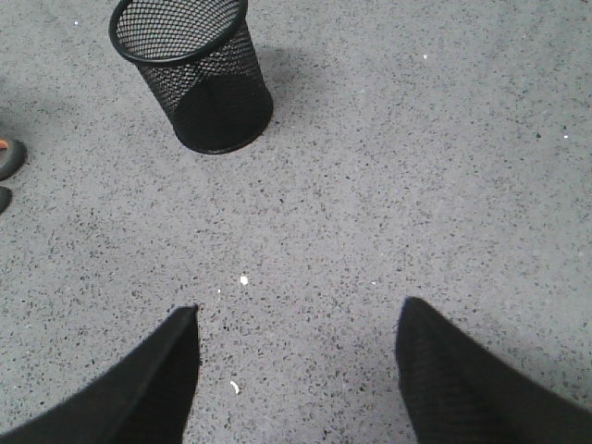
(1) Need depth of the spot at pixel 282,290 from the camera.
Solution: 11.2 inches.
(2) For my depth test, please say which of the spot at pixel 536,102 and the spot at pixel 312,357 is the farther object.
Solution: The spot at pixel 536,102.
(3) What distance is the spot at pixel 344,186 from the camera at?
Solution: 12.4 inches.
(4) is the spot at pixel 552,423 nearer to camera compared to the spot at pixel 64,165
Solution: Yes.
(5) depth of the spot at pixel 215,228
Solution: 12.4 inches.
(6) How far is the spot at pixel 344,186 away from the spot at pixel 282,290?
Solution: 3.4 inches.
